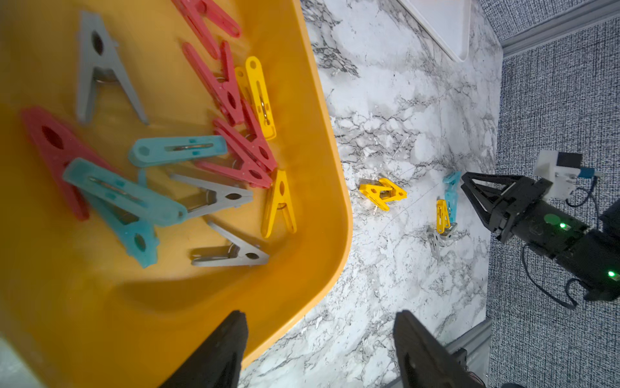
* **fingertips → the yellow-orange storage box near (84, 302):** 5 inches.
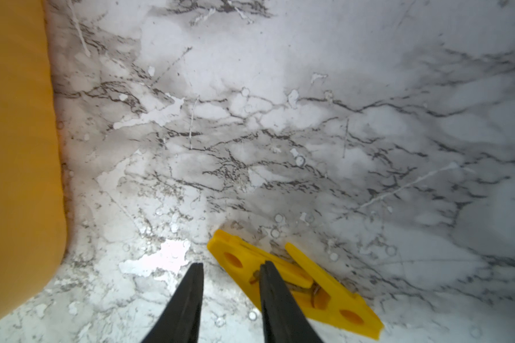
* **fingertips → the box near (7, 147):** 5 inches.
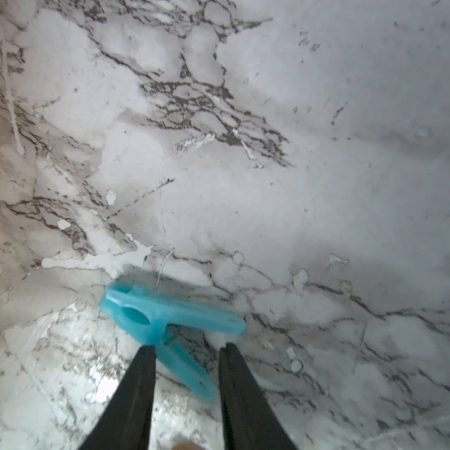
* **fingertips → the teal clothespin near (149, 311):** 1 inch.
